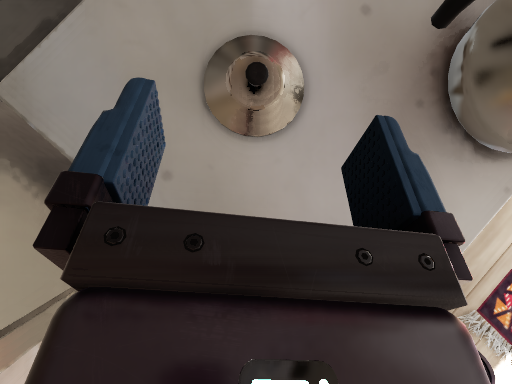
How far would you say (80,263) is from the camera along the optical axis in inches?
2.22

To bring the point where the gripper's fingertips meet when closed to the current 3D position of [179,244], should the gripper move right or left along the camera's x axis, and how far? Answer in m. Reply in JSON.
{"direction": "left", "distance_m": 0.021}

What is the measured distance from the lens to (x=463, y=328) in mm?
62

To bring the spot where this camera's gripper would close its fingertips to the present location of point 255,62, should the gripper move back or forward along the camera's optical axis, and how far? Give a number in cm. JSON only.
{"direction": "forward", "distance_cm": 14.1}

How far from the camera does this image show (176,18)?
0.300m

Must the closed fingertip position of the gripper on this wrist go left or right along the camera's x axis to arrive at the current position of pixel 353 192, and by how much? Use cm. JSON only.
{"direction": "right", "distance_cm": 4.5}

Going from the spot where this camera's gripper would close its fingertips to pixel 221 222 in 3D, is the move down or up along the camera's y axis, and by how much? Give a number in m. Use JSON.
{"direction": "down", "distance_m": 0.037}

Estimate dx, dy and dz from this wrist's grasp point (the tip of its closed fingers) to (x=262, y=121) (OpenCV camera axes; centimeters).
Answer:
(0.4, -5.0, 17.0)

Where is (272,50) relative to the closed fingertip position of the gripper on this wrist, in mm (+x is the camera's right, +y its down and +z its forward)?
(15, -129, 169)

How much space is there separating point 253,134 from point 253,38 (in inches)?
4.25

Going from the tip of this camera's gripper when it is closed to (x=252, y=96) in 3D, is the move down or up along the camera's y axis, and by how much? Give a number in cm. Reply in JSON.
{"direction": "up", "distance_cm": 7.5}

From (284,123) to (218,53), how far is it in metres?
0.107

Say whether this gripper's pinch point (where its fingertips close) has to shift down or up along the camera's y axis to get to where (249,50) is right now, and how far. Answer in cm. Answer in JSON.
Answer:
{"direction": "up", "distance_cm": 12.6}

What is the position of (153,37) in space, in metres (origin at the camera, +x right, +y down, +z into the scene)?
(-0.115, -0.174, 0.299)

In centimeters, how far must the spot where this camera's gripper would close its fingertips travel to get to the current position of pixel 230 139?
18.5

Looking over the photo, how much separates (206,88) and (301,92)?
4.27 inches

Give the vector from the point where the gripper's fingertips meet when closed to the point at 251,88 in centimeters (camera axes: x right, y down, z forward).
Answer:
(-0.8, -8.3, 16.1)

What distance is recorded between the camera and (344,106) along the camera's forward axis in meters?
0.317

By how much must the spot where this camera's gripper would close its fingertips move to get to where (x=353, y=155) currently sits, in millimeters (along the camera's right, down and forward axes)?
(46, 11, 8)

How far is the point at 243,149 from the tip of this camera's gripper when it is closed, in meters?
0.182
